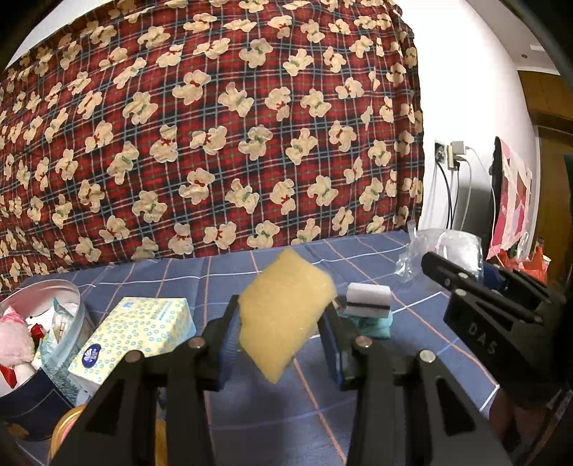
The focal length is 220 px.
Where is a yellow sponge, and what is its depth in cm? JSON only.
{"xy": [285, 312], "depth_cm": 10.2}
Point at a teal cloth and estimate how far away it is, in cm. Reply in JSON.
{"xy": [372, 324], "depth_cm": 22.8}
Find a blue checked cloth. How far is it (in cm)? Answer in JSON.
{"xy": [250, 405], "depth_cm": 15.0}
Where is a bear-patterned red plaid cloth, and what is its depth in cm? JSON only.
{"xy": [214, 143], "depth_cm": 38.7}
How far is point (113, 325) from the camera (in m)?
0.16
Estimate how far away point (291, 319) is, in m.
0.10
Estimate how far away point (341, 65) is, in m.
0.40
